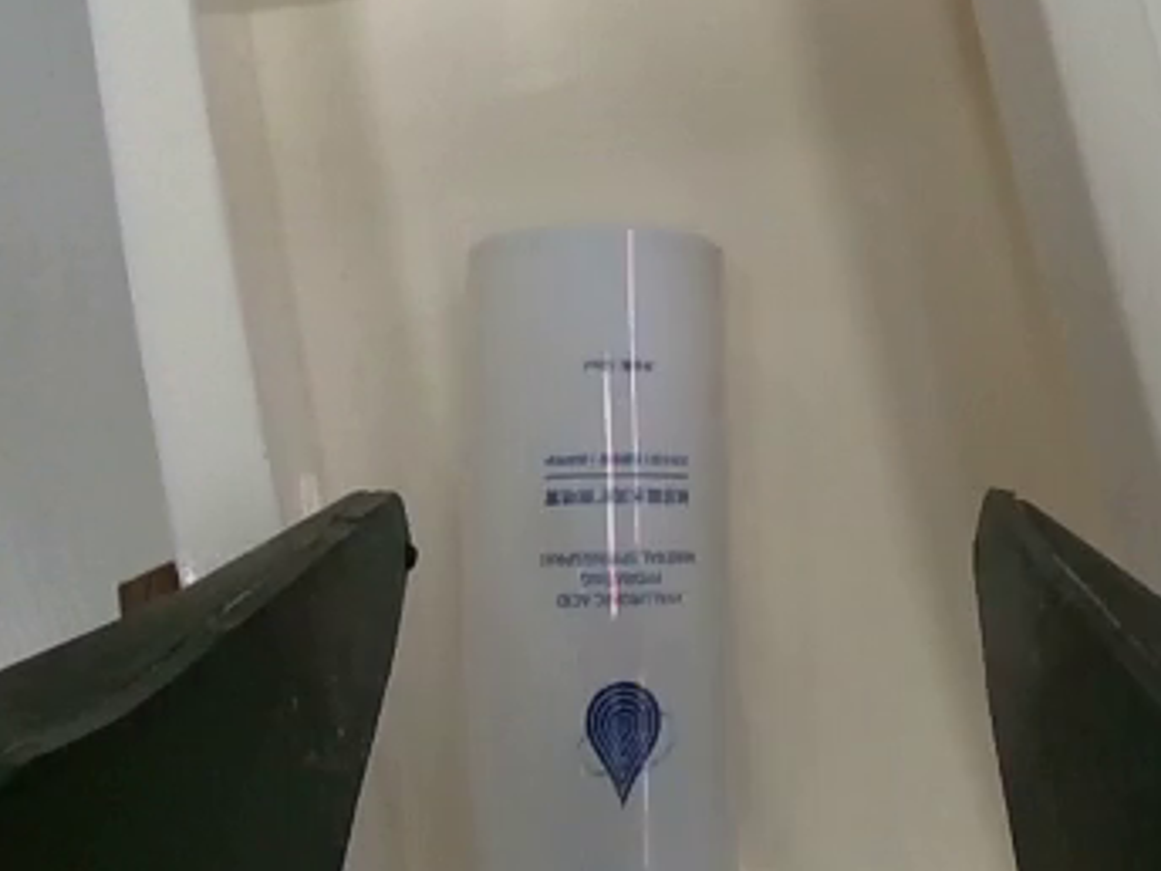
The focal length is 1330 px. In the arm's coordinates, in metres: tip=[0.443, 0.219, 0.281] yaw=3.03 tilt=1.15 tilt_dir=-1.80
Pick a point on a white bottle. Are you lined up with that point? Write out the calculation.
White bottle: pixel (595, 484)
Where the gripper would land if lowered vertically: (604, 582)
Gap right in the picture ≈ -0.003 m
Gap up in the picture ≈ 0.015 m
Picture right, in the arm's axes = (cos(yaw), sin(yaw)) = (cos(3.03), sin(3.03)) = (-0.994, 0.111)
Picture up, in the arm's axes = (-sin(yaw), cos(yaw)) = (-0.111, -0.994)
Move = gap right · picture right + gap up · picture up = -0.003 · (-0.994, 0.111) + 0.015 · (-0.111, -0.994) = (0.001, -0.015) m
Goal = tip + move = (0.443, 0.219) + (0.001, -0.015) = (0.444, 0.204) m
Distance to move = √(0.001² + (-0.015)²) = 0.015 m
Lined up (within 0.02 m)? 0.015 < 0.02, so yes
